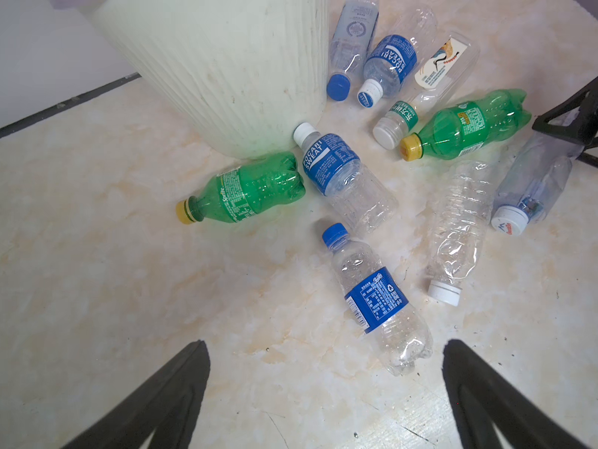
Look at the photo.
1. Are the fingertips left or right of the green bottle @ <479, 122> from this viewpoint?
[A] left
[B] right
[A]
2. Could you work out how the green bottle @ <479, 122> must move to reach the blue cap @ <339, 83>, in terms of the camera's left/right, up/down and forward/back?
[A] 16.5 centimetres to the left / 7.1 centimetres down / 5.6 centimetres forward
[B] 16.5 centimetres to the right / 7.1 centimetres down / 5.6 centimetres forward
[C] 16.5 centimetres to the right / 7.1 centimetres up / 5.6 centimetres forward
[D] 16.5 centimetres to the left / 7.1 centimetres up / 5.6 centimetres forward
[D]
